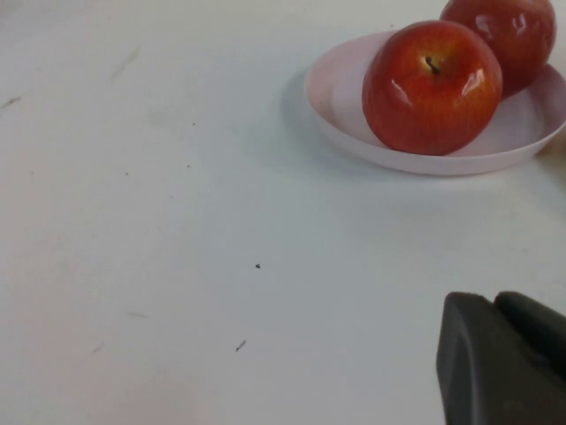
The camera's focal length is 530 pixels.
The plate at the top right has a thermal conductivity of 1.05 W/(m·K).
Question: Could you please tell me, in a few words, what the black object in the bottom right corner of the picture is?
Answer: Part of the gripper

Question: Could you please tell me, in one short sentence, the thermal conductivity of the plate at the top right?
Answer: The plate's thermal conductivity is 1.05 W/(m·K).

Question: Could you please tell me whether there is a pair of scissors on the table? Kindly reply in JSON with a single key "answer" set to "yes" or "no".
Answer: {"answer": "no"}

Question: I'd like to know which is nearer the camera: the spot at (179, 202) or the spot at (213, 374).
Answer: The spot at (213, 374).

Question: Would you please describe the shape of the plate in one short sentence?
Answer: The plate is round with a raised rim.

Question: Depth to the pink plate at (495, 145), please. I need it in centimetres.
Answer: 35.5 centimetres.

